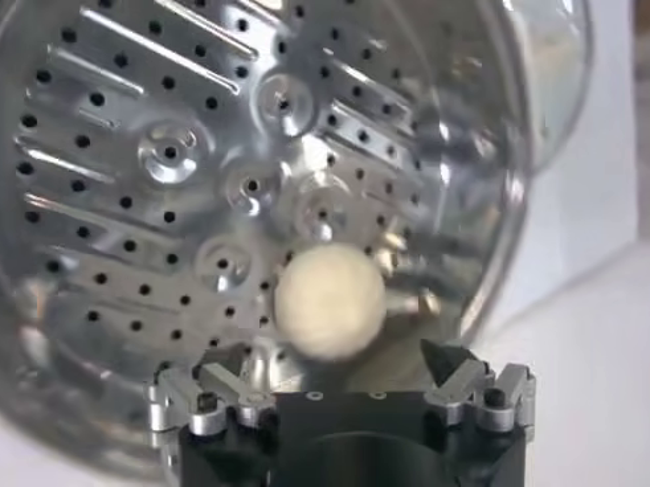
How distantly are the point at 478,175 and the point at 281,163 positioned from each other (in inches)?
4.97

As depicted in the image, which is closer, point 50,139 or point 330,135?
point 50,139

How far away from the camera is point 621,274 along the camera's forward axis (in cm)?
63.4

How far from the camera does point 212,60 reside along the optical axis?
238mm

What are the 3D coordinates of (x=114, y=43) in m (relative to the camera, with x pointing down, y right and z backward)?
(-0.100, -0.105, -0.216)

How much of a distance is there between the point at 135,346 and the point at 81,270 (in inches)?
2.20

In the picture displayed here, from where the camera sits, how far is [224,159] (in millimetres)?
253

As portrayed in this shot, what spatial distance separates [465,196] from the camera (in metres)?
0.296

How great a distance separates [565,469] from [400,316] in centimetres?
26.8

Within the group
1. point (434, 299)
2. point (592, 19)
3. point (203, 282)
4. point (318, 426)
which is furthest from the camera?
point (592, 19)

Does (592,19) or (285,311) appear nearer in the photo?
(285,311)

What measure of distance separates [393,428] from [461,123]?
0.684 ft

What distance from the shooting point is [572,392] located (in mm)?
492

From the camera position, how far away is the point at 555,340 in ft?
1.849

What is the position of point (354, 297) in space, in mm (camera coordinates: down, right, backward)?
(34, 18, -273)

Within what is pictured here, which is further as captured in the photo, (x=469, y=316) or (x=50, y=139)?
(x=469, y=316)

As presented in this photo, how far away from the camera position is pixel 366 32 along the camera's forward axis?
0.891 ft

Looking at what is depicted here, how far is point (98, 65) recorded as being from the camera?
0.215 m

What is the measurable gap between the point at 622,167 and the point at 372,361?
21.08 inches

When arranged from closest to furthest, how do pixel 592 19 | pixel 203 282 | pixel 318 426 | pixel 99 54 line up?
pixel 318 426, pixel 99 54, pixel 203 282, pixel 592 19

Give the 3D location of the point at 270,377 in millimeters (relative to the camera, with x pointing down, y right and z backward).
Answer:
(93, -38, -299)

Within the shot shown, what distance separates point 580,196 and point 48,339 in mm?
633

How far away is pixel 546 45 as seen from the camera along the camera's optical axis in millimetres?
459
